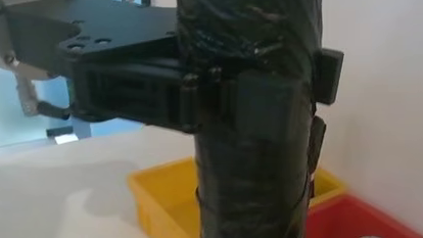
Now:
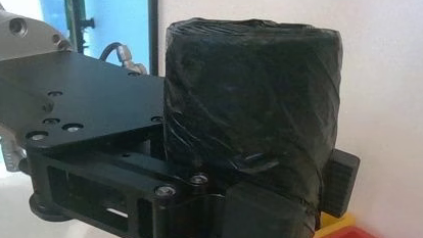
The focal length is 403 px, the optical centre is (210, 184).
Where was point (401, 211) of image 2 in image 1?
[391, 177]
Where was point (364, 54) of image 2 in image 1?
[356, 24]
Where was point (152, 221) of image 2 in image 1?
moved
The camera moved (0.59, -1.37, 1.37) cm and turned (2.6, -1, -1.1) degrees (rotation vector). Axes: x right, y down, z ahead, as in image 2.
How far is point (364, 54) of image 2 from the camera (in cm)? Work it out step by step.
Same point in image 1: (356, 24)
Lens distortion: small
Without the rotation = (356, 24) rotated by (-2.6, 1, 1.1) degrees = (364, 47)
Shift in y = 47 - 54 = -7 px, too small to triangulate
Estimated depth ≈ 44.3 cm
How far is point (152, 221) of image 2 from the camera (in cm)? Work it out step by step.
Same point in image 1: it moved, so can't triangulate
Estimated depth ≈ 10.1 cm
